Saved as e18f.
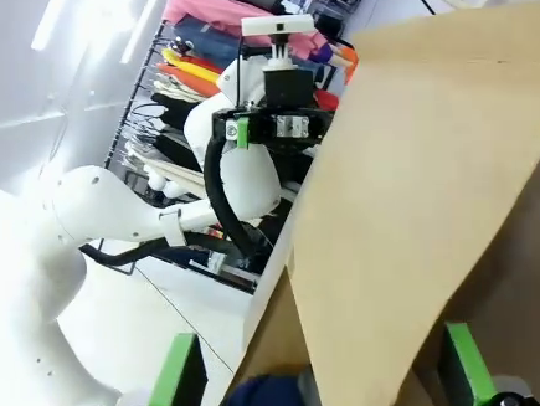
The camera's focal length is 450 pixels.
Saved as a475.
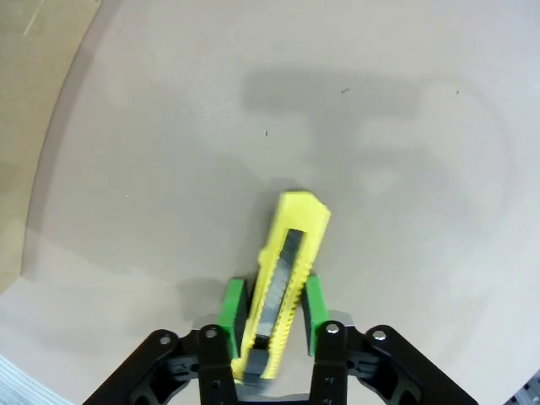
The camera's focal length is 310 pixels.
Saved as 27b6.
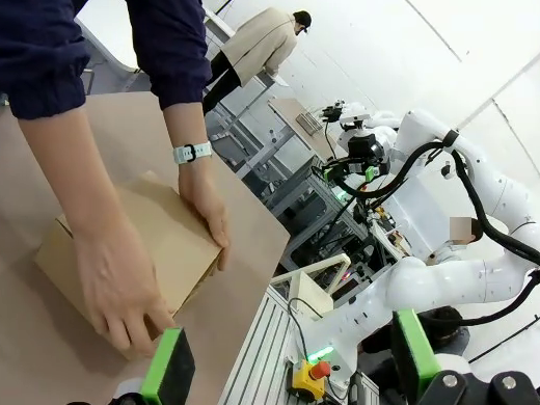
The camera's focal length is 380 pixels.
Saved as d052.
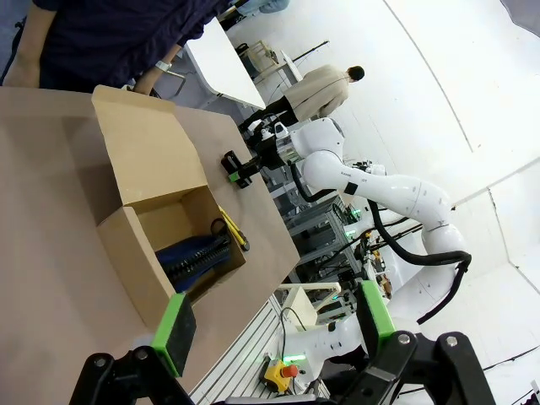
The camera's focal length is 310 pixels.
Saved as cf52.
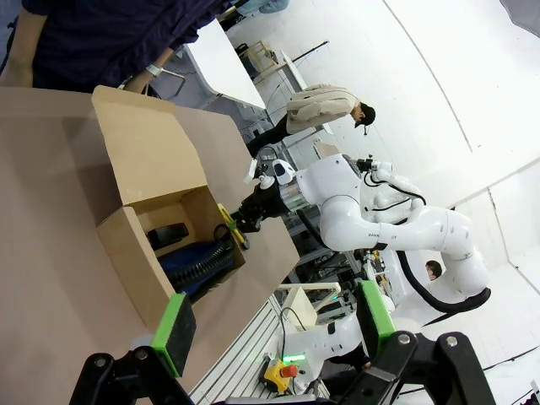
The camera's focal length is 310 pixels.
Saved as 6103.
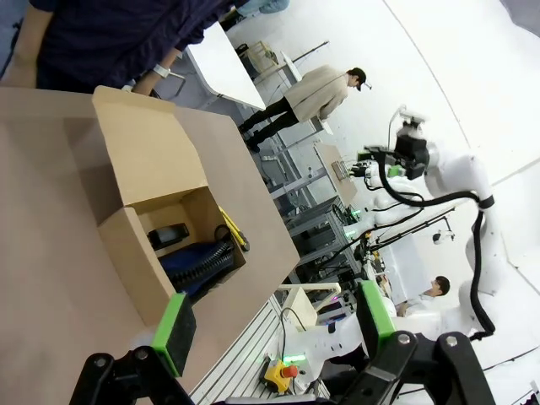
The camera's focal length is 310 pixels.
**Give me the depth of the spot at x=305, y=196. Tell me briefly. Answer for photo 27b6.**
Estimated at 2901 mm.

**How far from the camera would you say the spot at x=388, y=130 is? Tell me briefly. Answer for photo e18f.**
About 245 mm.

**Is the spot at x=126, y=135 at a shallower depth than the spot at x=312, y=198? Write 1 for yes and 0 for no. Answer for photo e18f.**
0

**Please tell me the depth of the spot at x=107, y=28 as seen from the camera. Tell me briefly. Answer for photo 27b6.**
Roughly 1097 mm.

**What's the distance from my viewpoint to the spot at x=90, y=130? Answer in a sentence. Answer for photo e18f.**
It's 5028 mm away.

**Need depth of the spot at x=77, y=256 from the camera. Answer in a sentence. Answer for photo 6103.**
The camera is 386 mm from the spot at x=77, y=256.

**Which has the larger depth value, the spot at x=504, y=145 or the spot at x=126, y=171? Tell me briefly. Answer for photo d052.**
Probably the spot at x=504, y=145.

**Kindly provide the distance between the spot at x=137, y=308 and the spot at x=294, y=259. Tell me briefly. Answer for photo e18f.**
Around 1676 mm, point to point.

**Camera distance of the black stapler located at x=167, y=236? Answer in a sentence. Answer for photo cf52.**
The depth is 532 mm.

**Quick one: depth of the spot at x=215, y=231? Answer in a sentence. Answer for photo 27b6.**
The depth is 599 mm.

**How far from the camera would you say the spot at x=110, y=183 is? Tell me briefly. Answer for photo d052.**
Close to 498 mm.

